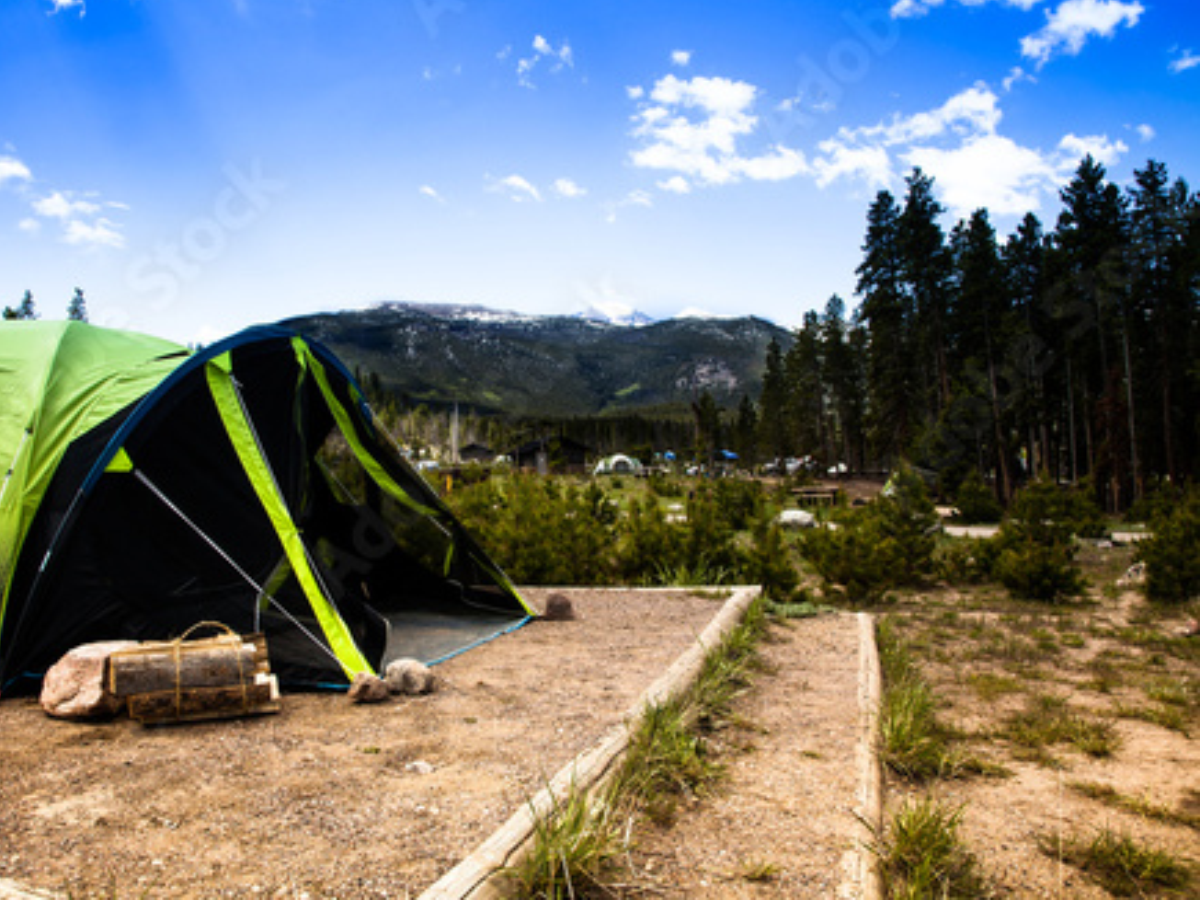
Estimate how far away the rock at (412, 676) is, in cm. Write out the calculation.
Edge pixels: (384, 678), (434, 678)
Real span ~ 34.6 cm
Span in pixels = 434 - 384 = 50 px
Focal length ~ 790 px
Distance from the camera = focal length * real span / span in pixels = 790 * 34.6 / 50 = 546.7 cm
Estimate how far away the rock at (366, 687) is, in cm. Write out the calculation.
Edge pixels: (347, 692), (392, 693)
Real span ~ 29.5 cm
Span in pixels = sqrt((392 - 347)**2 + (693 - 692)**2) = 45 px
Distance from the camera = focal length * real span / span in pixels = 790 * 29.5 / 45 = 517.9 cm
